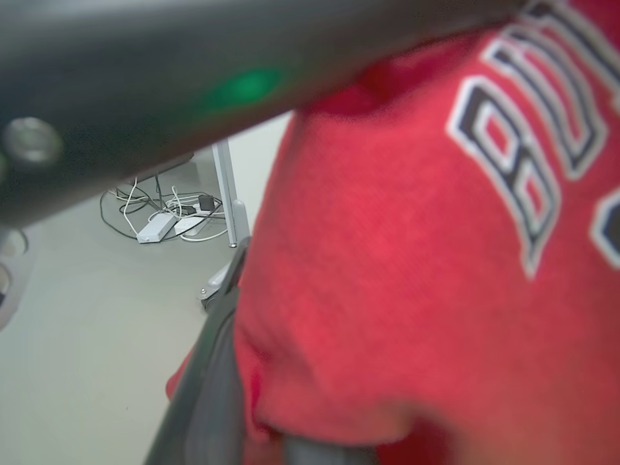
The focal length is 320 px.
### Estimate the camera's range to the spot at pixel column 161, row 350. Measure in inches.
around 28 inches

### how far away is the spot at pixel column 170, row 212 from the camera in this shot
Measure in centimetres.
around 128 centimetres

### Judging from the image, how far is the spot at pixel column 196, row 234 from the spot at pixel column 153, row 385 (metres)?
around 0.65 metres

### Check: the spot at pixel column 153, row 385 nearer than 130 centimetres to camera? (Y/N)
Y

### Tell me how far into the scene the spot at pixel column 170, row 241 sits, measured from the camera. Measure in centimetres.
around 112 centimetres

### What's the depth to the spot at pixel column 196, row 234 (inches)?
around 46 inches

